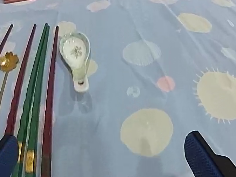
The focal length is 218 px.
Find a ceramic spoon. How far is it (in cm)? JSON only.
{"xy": [77, 58], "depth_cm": 25.5}
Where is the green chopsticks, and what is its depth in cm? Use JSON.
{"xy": [36, 103], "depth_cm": 20.9}
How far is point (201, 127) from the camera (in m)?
0.177
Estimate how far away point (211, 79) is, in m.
0.215
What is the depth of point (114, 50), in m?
0.262
